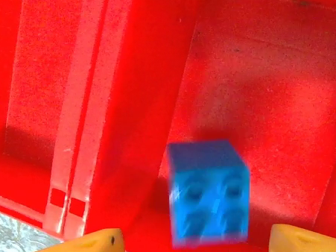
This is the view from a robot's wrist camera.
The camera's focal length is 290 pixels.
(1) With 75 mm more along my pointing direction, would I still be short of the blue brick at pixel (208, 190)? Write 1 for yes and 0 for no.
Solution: 0
